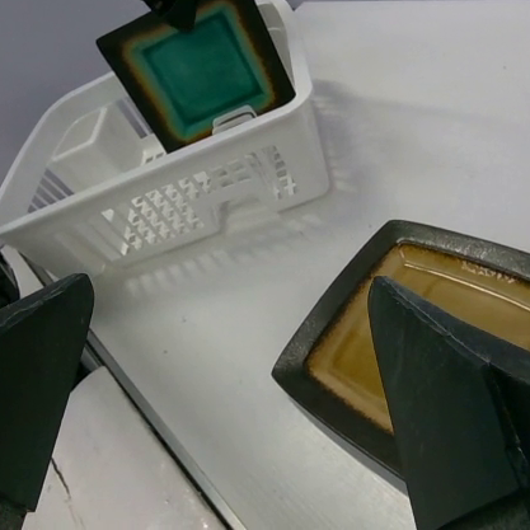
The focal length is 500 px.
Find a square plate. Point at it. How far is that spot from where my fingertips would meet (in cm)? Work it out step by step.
Where the fingertips would meet: at (228, 285), depth ≈ 14.9 cm
Square plate: at (187, 79), depth ≈ 66.7 cm
Forward = object depth − fingertip depth = 66.7 − 14.9 = 51.8 cm
Right of the fingertips ≈ -7.5 cm
Down from the fingertips ≈ -20.9 cm
Straight-line distance = √(forward² + right² + down²) = √(51.8² + (-7.5)² + (-20.9)²) = 56.4 cm
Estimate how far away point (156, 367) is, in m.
0.51
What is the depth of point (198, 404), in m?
0.46
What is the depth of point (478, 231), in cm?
44.8
